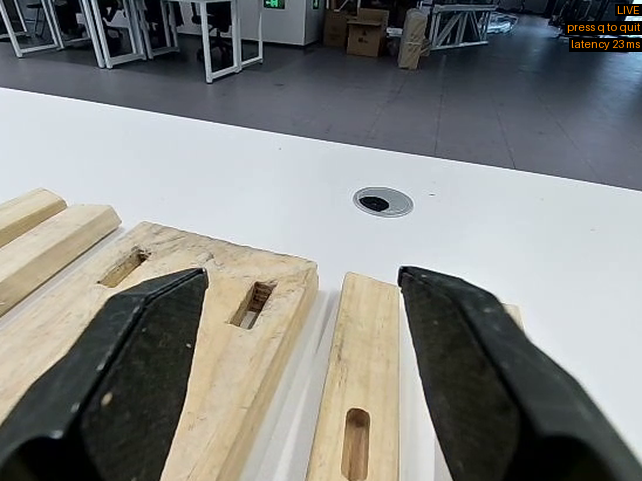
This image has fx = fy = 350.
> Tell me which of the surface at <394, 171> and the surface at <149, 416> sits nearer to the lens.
The surface at <149, 416>
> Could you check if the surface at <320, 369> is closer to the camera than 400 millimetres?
Yes
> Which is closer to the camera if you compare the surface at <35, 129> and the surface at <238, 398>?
The surface at <238, 398>
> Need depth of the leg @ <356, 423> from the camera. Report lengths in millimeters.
161 millimetres
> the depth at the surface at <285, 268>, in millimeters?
229 millimetres
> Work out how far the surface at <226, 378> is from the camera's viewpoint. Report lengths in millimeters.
161 millimetres
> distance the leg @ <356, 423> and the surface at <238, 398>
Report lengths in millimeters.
55 millimetres
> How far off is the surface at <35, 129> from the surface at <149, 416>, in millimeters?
544 millimetres
